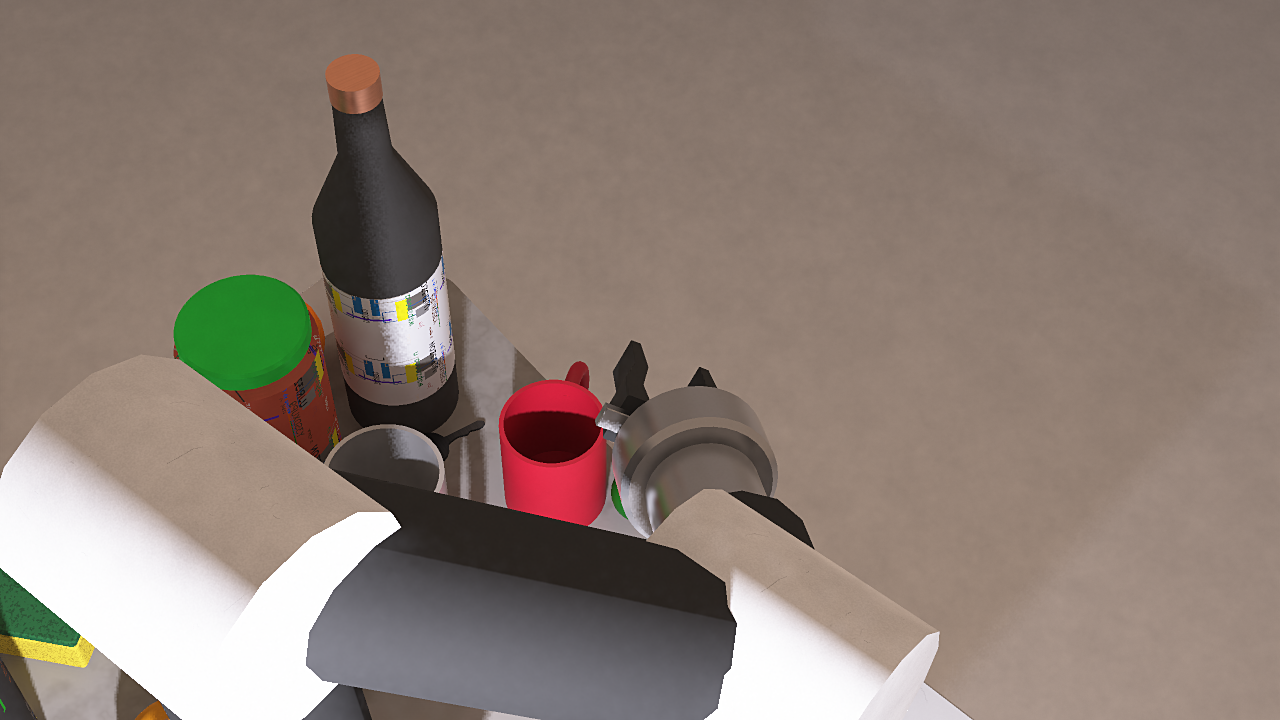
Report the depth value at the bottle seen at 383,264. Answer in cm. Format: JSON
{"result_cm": 102.4}

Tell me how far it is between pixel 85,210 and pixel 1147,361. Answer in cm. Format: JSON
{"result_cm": 144.8}

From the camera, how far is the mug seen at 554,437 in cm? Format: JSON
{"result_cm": 114.6}

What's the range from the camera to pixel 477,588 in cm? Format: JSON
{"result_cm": 65.6}

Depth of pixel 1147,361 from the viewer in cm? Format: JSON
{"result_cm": 224.3}

